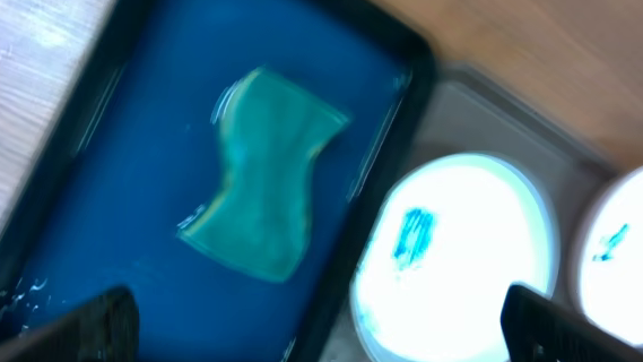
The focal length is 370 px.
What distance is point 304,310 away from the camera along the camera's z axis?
0.862 feet

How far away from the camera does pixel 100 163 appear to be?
214 mm

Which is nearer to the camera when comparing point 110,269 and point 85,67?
point 85,67

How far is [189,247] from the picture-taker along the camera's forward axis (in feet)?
0.769

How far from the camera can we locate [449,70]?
0.909 feet

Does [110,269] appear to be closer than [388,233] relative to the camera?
Yes

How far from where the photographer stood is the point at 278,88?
0.217 m

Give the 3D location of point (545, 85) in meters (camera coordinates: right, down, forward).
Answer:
(0.203, -0.087, 0.329)

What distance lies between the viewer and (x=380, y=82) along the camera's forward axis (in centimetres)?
26.8

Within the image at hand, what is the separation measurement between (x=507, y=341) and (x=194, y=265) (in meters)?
0.193

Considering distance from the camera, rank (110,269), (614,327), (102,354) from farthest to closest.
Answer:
(614,327), (110,269), (102,354)

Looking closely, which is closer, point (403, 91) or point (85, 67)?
point (85, 67)

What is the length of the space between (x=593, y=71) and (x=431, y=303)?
273 mm

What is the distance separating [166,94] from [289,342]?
0.612 feet

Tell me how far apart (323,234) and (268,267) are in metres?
0.054

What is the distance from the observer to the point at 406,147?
0.246m

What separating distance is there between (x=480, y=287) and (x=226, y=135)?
24.8 cm

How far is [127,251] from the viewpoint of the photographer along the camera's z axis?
0.731 ft

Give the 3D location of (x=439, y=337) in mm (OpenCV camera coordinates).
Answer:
(98, 130, 306)

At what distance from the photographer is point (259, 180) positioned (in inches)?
8.62

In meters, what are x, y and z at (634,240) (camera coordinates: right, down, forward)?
(0.312, 0.059, 0.363)

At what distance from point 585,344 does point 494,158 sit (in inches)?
10.59

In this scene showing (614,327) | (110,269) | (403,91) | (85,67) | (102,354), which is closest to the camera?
(102,354)
